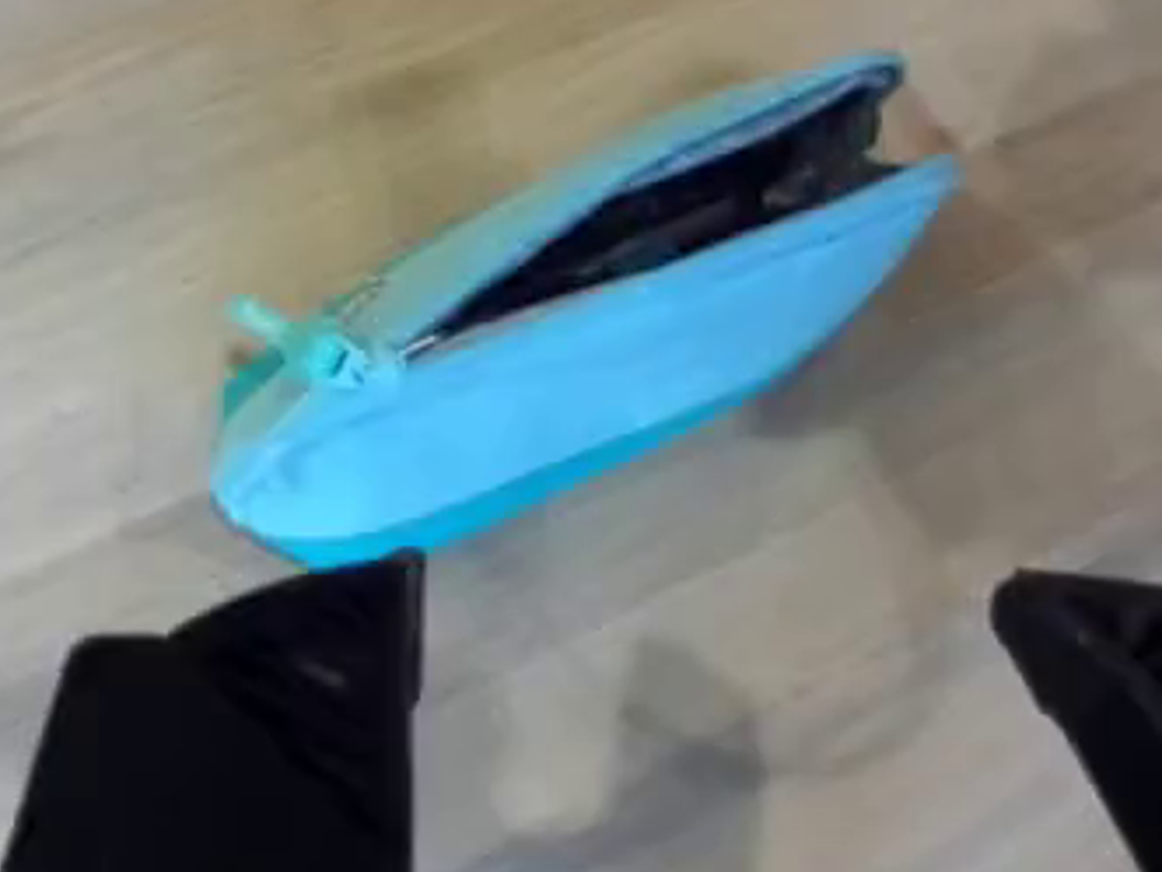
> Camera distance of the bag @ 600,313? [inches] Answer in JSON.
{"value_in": 12.7}
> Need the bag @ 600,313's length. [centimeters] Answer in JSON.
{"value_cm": 22.2}
